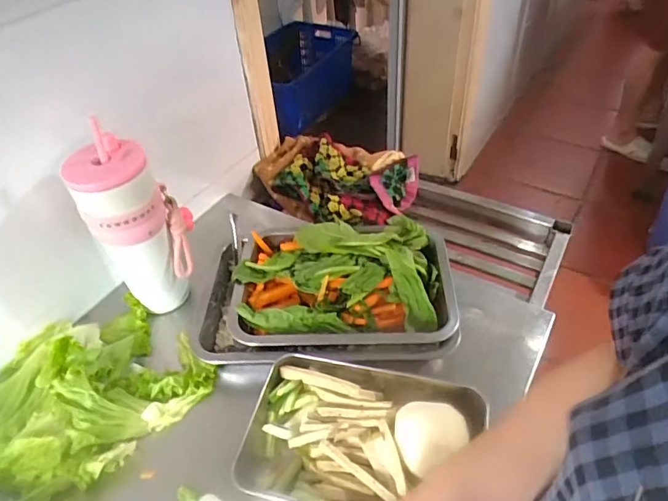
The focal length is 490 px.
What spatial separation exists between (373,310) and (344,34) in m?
2.285

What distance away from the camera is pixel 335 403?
1.657 ft

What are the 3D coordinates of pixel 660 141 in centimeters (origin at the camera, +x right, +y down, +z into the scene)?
(142.0, -47.4, 212.7)

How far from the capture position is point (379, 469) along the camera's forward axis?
17.69 inches

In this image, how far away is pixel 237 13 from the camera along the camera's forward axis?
0.698 meters

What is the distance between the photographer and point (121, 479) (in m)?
0.488

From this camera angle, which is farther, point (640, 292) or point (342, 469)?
point (342, 469)

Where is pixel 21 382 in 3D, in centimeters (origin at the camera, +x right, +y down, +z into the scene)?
(-34.1, 14.4, 53.4)

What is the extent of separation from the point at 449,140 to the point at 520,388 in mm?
1809

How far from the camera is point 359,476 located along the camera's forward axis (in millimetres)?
444

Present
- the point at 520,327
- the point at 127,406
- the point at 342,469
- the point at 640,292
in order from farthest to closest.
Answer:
the point at 520,327 → the point at 127,406 → the point at 342,469 → the point at 640,292

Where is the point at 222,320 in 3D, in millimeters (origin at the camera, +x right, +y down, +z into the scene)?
(-140, 89, 616)

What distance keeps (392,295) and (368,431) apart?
0.175m

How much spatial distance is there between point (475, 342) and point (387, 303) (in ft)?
0.369

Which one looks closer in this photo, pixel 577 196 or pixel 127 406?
pixel 127 406

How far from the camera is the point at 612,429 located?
0.207 m

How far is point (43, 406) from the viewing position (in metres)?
0.528

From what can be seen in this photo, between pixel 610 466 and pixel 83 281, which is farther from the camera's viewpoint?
pixel 83 281

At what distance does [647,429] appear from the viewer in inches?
7.67

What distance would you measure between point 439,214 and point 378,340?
0.397 metres

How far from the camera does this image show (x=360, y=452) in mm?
466

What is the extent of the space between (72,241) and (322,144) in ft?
1.342

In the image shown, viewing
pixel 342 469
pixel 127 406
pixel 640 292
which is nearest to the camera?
pixel 640 292
